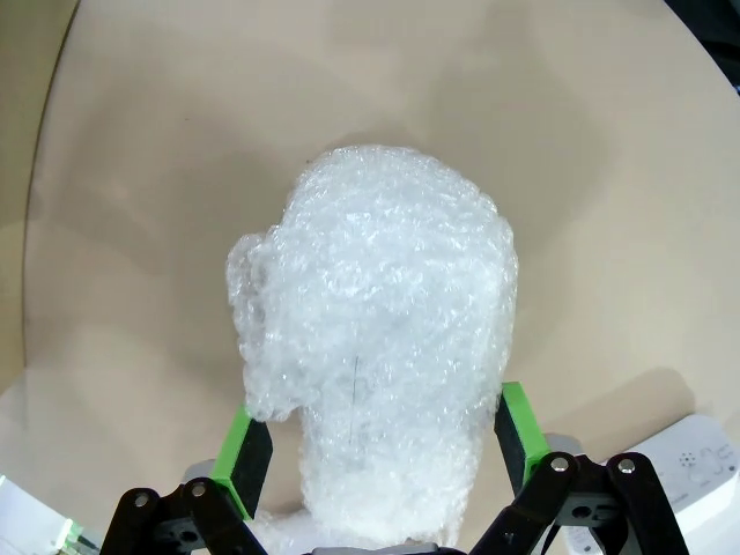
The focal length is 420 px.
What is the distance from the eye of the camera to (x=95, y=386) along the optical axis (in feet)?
0.725

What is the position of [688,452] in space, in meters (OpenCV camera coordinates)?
(0.217, 0.116, 0.215)

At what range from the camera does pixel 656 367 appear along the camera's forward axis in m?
0.216

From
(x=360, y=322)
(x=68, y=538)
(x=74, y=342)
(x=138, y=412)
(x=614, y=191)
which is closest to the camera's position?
(x=360, y=322)

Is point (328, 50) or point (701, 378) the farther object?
point (701, 378)

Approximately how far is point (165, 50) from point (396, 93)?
9.9 cm

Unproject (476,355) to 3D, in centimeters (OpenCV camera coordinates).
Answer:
(2.9, 2.0, 11.4)

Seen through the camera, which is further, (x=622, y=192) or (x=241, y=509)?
(x=622, y=192)

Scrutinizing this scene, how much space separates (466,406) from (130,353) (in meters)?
0.188

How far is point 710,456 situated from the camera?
0.201 m

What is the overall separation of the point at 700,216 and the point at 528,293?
0.356ft

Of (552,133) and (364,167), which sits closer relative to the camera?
(364,167)

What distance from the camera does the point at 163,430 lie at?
0.770ft

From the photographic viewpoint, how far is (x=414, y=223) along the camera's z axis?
0.361 feet

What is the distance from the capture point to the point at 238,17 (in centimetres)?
13.8

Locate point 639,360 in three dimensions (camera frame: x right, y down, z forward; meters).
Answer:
(0.158, 0.045, 0.213)

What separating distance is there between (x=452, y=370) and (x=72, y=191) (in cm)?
19.3

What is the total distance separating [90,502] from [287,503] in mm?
206

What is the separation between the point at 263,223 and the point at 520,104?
0.121 meters

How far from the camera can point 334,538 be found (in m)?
0.140

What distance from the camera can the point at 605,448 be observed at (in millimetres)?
246

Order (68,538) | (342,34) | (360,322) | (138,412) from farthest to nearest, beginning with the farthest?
(68,538), (138,412), (342,34), (360,322)

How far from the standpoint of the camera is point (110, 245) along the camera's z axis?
0.180 metres
